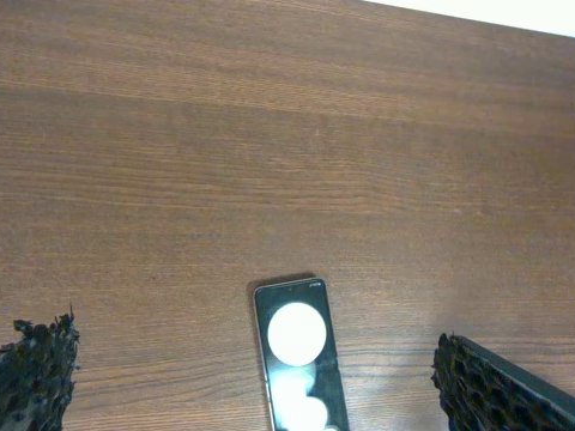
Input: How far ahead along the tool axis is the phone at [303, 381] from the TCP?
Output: 186 mm
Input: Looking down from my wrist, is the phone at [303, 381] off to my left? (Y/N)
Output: N
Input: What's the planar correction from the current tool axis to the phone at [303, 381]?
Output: 38 mm right, 225 mm down
